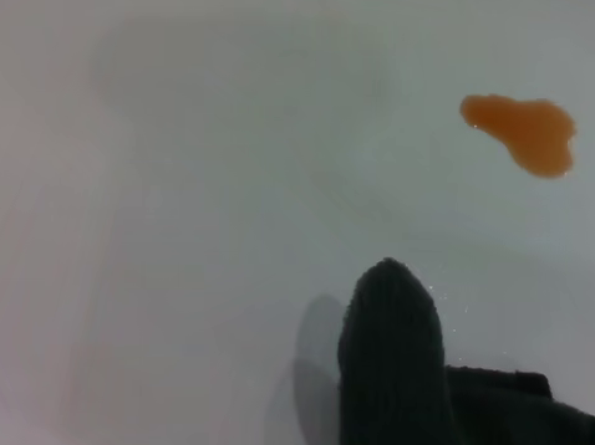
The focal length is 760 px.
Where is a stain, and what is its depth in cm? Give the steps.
Pixel: (535, 128)
Endpoints: (489, 95), (571, 162)
Apparent size = √((571 - 489)² + (162 - 95)²) = 106 px
True size ≈ 4.0 cm
Distance from the camera = focal length × true size / apparent size = 760 × 4.0 / 106 = 28.7 cm
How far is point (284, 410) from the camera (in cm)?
21.3
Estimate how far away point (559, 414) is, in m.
0.21
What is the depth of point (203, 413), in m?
0.21
